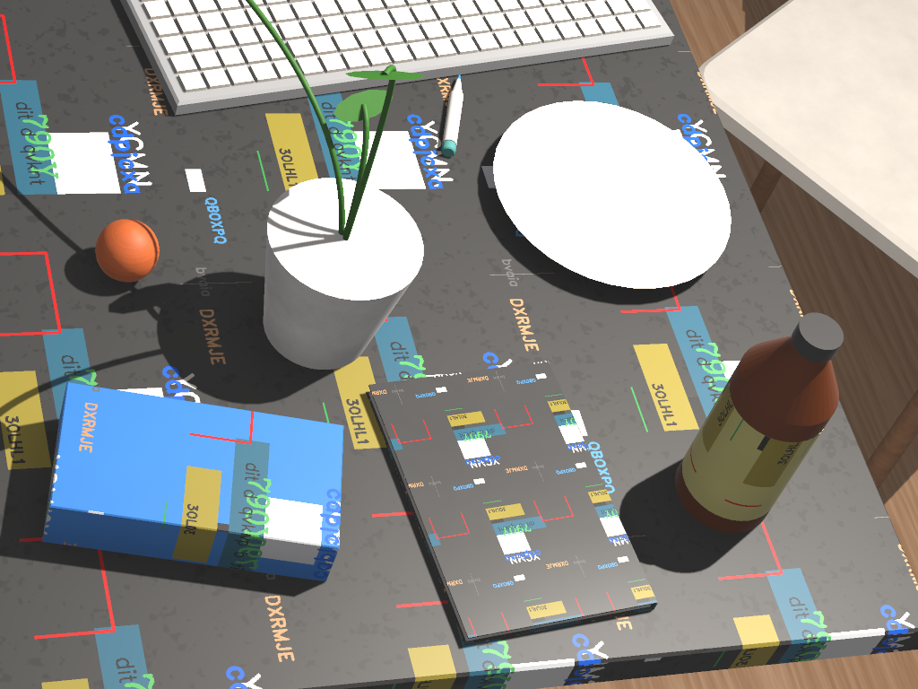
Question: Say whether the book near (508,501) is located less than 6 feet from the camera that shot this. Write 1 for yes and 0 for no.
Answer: 1

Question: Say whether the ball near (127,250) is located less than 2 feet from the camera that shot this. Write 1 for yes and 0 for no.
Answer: 0

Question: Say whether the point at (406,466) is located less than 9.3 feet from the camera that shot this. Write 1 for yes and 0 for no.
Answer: 1

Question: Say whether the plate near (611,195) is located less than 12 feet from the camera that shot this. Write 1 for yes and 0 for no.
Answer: 1

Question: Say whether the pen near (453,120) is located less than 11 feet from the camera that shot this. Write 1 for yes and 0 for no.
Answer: 1

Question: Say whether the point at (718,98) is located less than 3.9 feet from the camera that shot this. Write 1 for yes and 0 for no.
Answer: 0

